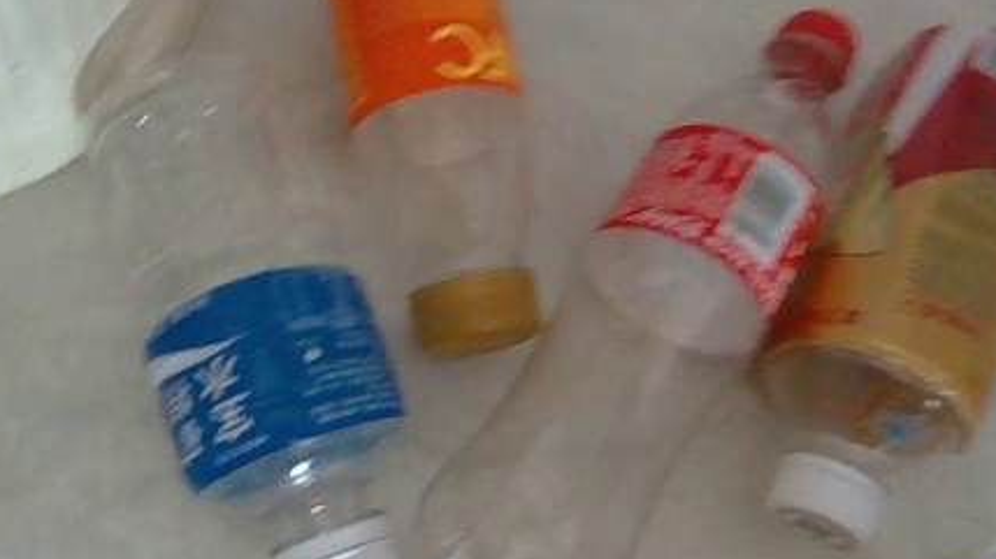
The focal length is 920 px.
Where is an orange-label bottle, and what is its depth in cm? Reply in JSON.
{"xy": [426, 28], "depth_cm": 27.8}
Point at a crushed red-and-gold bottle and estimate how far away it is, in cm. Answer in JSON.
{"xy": [925, 260], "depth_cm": 27.1}
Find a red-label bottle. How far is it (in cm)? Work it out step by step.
Location: (704, 226)
Endpoints: (574, 277), (744, 369)
Apparent span = sqrt((744 - 574)^2 + (369 - 277)^2) = 193 px
Actual span ≈ 5.8 cm
Distance = focal length * actual span / apparent span = 920 * 5.8 / 193 = 27.6 cm
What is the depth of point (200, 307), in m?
0.23
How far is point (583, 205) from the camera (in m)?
0.33
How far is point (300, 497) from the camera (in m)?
0.24
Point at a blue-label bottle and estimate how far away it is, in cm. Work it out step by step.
Location: (275, 388)
Endpoints: (147, 374), (369, 308)
Apparent span = sqrt((369 - 147)^2 + (374 - 308)^2) = 232 px
Actual span ≈ 6.2 cm
Distance = focal length * actual span / apparent span = 920 * 6.2 / 232 = 24.6 cm
